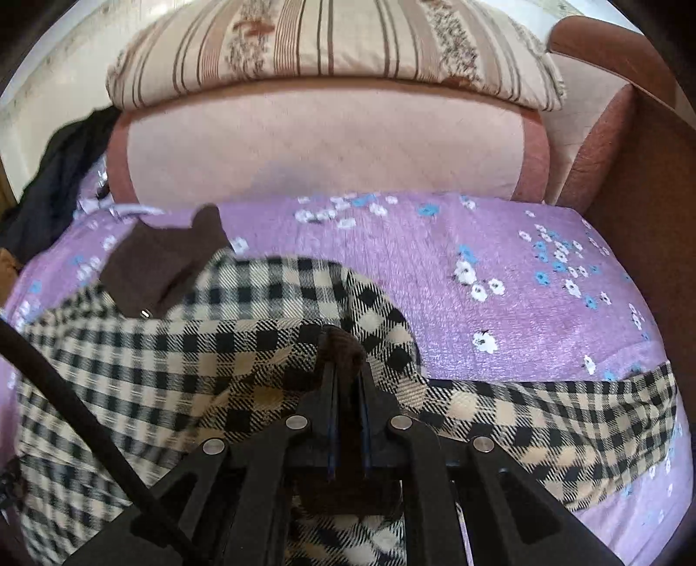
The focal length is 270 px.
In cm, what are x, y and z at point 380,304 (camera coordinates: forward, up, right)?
(17.5, -0.3, 2.4)

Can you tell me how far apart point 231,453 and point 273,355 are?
6.8 cm

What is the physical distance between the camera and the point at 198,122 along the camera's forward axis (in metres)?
0.264

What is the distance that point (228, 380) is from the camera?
0.132m

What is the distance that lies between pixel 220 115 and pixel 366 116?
0.194 m

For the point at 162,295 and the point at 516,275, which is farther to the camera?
the point at 516,275

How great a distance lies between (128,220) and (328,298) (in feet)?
1.229

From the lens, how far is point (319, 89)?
0.257m

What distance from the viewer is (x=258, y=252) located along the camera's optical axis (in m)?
0.251

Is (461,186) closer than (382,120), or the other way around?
(382,120)

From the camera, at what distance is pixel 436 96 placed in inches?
10.41

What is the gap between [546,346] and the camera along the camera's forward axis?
0.183 m

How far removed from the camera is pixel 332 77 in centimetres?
24.9

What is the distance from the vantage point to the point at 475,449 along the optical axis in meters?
0.061

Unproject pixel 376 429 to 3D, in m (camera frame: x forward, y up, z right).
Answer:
(0.075, -0.040, 0.010)

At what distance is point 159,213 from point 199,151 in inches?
4.57

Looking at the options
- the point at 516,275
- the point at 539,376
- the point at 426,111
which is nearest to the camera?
the point at 539,376

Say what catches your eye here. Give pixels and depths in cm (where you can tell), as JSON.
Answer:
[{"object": "striped cushion", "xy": [330, 47]}, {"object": "brown collar", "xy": [160, 261], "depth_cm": 22.0}, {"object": "bedspread", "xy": [500, 314], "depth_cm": 20.5}, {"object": "sleeve", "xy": [565, 418]}, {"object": "jacket", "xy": [182, 348], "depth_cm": 14.7}]
